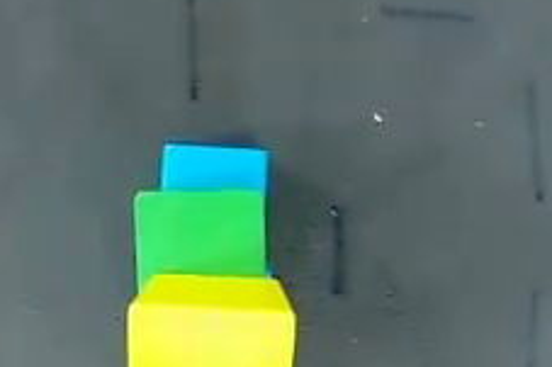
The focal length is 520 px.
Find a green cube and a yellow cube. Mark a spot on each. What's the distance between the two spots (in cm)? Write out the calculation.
Green cube: at (193, 232), depth ≈ 11.7 cm
Yellow cube: at (207, 339), depth ≈ 8.9 cm
Difference across the image ≈ 2.0 cm
Depth difference = 11.7 - 8.9 = 2.8 cm
Straight-line distance = √(difference across the image² + depth difference²) = √(2.0² + 2.8²) = 3.4 cm
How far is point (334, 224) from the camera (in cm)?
17.5
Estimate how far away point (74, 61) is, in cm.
17.0
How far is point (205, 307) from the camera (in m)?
0.089
